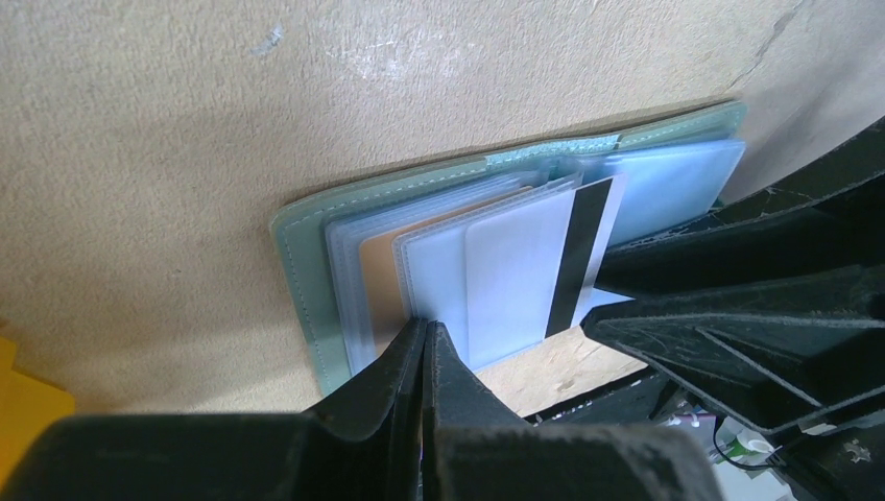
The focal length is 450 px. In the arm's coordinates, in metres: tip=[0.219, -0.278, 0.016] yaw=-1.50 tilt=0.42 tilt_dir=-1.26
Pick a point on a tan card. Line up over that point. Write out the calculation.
Tan card: pixel (378, 277)
Spot straight below the gripper: (412, 302)
Offset right in the picture ≈ -0.013 m
Offset up in the picture ≈ 0.029 m
Picture right, in the arm's axes = (cos(yaw), sin(yaw)) = (cos(-1.50), sin(-1.50)) = (0.071, -0.997)
Picture up, in the arm's axes = (-sin(yaw), cos(yaw)) = (0.997, 0.071)
Move = offset right × picture right + offset up × picture up = -0.013 × (0.071, -0.997) + 0.029 × (0.997, 0.071) = (0.028, 0.015) m
Target = tip + move = (0.219, -0.278) + (0.028, 0.015) = (0.247, -0.263) m
Distance to move = √(0.028² + 0.015²) = 0.032 m
Lined up before the move (within 0.02 m)? 0.032 ≥ 0.02, so no
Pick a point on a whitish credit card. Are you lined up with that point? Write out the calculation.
Whitish credit card: pixel (521, 277)
Spot straight below the gripper: (412, 302)
Offset right in the picture ≈ 0.035 m
Offset up in the picture ≈ 0.012 m
Picture right, in the arm's axes = (cos(yaw), sin(yaw)) = (cos(-1.50), sin(-1.50)) = (0.071, -0.997)
Picture up, in the arm's axes = (-sin(yaw), cos(yaw)) = (0.997, 0.071)
Move = offset right × picture right + offset up × picture up = 0.035 × (0.071, -0.997) + 0.012 × (0.997, 0.071) = (0.014, -0.034) m
Target = tip + move = (0.219, -0.278) + (0.014, -0.034) = (0.233, -0.312) m
Distance to move = √(0.014² + (-0.034)²) = 0.037 m
Lined up (within 0.02 m)? 0.037 ≥ 0.02, so no
